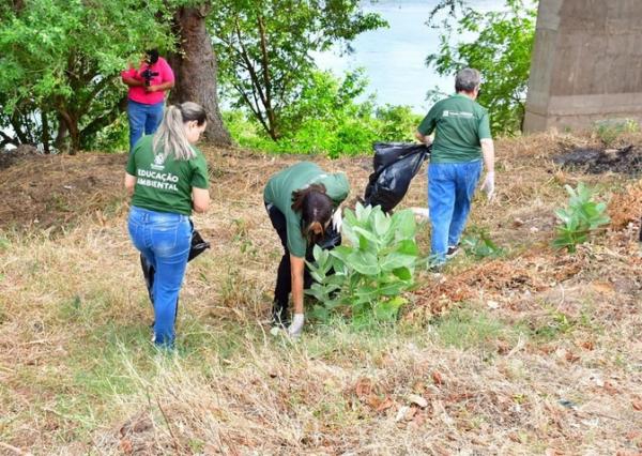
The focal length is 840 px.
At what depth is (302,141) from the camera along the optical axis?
12930mm

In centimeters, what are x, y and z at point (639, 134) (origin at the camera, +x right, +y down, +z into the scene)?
(403, -119, 1064)

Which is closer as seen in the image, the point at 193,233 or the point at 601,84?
the point at 193,233

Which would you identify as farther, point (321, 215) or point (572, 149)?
point (572, 149)

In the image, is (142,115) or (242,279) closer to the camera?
(242,279)

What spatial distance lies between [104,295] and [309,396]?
2740 mm

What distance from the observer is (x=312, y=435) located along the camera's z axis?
3414 mm

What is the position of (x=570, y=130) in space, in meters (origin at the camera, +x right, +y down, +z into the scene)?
(3.41, -1.34, 11.47)

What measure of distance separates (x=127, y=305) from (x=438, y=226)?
7.86 ft

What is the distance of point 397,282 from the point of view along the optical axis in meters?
4.91

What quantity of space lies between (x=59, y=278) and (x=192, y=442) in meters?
3.29

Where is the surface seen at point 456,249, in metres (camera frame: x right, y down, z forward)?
(1.09, 0.18, 6.75)

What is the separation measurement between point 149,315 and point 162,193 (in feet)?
4.42

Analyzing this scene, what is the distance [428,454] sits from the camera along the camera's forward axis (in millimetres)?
3240

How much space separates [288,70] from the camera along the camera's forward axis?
62.2 feet

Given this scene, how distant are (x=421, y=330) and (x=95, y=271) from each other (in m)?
3.04

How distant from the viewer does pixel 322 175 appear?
193 inches

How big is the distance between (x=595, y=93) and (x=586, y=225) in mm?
7254

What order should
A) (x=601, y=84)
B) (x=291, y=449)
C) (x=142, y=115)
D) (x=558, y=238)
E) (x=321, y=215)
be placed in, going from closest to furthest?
(x=291, y=449), (x=321, y=215), (x=558, y=238), (x=142, y=115), (x=601, y=84)

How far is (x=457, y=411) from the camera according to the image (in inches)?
139

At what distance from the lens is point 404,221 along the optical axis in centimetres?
486

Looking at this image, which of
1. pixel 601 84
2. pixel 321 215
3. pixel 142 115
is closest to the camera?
pixel 321 215

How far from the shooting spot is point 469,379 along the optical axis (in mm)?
3719
